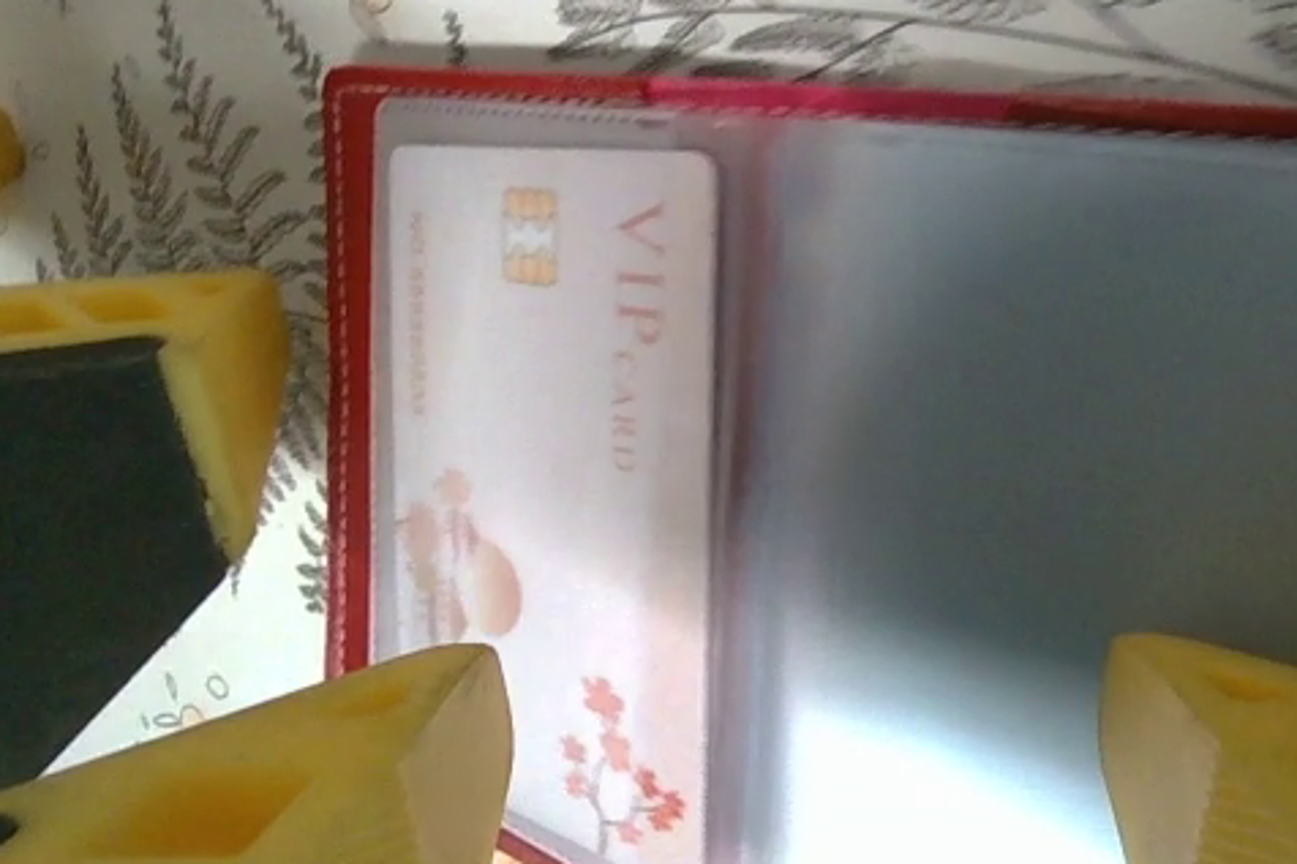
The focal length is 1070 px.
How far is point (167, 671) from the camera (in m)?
0.201
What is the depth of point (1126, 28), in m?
0.097
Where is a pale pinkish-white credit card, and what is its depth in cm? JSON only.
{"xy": [557, 448], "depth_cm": 13.3}
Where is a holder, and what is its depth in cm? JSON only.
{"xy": [1004, 113], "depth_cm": 10.4}
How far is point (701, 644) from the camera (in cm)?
12.5
